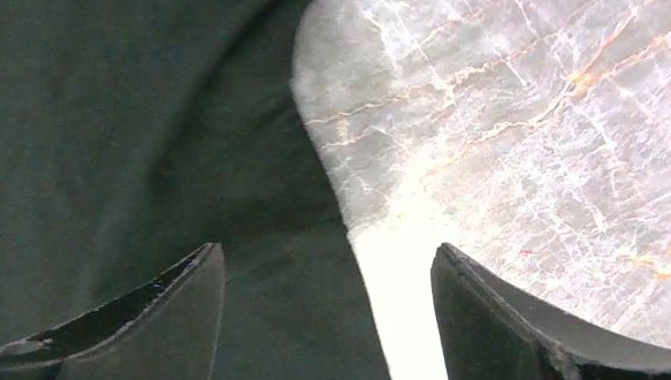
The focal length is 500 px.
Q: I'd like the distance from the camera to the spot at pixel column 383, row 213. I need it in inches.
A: 8.5 in
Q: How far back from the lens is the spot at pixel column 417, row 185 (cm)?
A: 21.4 cm
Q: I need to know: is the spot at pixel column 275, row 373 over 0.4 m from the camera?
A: no
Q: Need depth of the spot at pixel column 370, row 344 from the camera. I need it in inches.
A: 8.9 in
